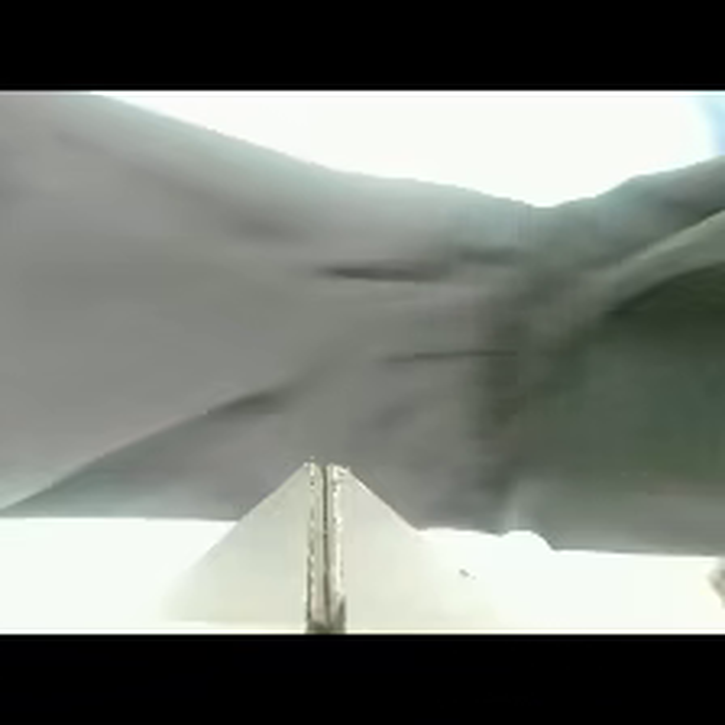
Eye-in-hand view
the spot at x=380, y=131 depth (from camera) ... 36.2 centimetres
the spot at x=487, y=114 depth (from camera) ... 39.1 centimetres
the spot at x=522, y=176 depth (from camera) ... 40.9 centimetres
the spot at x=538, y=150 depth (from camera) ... 41.2 centimetres
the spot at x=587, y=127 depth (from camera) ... 42.9 centimetres
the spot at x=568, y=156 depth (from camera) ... 42.4 centimetres
